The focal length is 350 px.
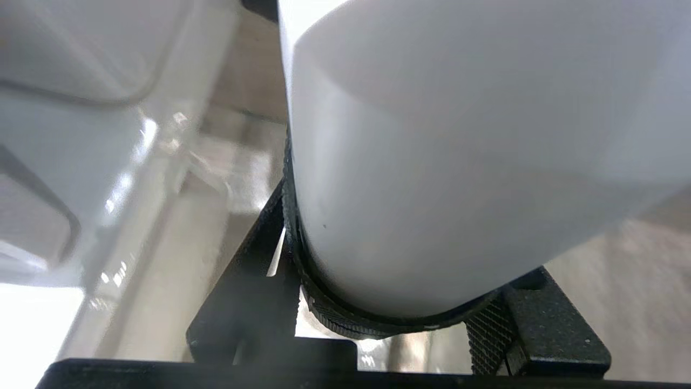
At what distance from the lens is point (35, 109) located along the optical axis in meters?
0.166

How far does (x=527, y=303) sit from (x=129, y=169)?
190 millimetres

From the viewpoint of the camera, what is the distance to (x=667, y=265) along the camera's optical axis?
26.83 inches

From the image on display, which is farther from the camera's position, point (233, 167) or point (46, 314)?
point (233, 167)

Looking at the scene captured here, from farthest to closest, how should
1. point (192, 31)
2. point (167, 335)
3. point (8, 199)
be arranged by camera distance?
point (167, 335) > point (192, 31) > point (8, 199)

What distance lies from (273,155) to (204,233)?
0.197 metres

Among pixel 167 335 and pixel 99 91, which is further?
pixel 167 335

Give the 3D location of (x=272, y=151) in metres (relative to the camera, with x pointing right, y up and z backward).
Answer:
(-0.147, 0.085, -0.681)

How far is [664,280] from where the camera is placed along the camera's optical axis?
667mm

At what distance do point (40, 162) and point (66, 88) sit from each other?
37 mm

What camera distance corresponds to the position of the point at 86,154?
17.0 centimetres

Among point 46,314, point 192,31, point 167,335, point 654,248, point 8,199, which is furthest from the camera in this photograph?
point 654,248

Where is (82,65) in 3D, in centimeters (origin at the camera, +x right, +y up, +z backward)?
(-11.5, 5.6, -14.8)

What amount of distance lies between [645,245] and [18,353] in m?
0.921

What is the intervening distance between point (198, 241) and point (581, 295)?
2.239 feet

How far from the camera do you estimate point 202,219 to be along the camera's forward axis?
596mm

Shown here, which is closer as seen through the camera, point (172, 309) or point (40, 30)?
point (40, 30)

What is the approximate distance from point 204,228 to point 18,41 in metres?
0.487

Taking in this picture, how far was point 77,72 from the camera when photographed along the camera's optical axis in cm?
15.1

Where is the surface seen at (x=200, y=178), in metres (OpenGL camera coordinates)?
(-0.267, 0.030, -0.626)

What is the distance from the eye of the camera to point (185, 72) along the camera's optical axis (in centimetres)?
22.1

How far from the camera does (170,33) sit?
0.195 meters

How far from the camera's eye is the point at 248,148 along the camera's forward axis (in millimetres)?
670
